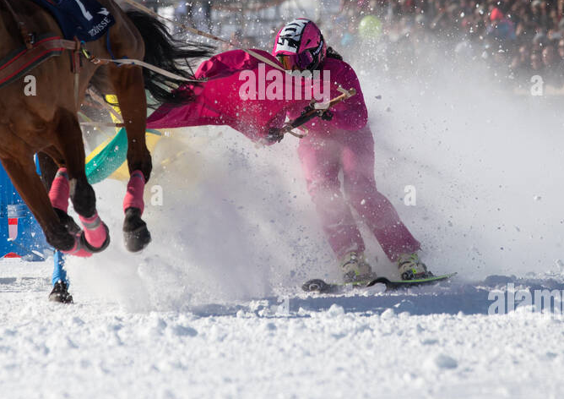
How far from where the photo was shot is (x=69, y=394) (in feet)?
16.4

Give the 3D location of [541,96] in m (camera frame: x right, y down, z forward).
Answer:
(3.18, -1.25, 15.09)

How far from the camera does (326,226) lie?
24.8 ft

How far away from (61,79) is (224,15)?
1863 cm

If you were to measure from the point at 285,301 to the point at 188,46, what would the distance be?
2.05 meters

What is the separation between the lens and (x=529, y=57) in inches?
618

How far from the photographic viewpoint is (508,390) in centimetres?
504

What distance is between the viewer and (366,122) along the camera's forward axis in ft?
24.8

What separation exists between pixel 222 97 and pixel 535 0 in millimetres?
11378

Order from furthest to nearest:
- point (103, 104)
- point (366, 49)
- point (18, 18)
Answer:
point (366, 49)
point (103, 104)
point (18, 18)

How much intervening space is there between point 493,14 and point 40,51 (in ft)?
39.9

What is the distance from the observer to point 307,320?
6.47 m

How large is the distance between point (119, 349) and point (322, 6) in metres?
20.7

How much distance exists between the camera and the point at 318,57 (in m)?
7.56

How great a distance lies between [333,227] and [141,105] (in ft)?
4.59

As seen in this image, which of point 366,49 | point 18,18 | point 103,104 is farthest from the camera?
point 366,49

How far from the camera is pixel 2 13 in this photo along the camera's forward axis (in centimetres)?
639

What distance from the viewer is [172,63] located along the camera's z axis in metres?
8.09

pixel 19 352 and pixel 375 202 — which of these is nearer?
pixel 19 352

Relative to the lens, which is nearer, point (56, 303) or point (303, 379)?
point (303, 379)

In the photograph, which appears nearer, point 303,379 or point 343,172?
point 303,379

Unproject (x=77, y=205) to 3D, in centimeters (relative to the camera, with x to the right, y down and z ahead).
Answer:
(-111, 3, 675)

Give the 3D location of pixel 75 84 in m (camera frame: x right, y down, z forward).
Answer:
(-1.13, -0.63, 6.74)
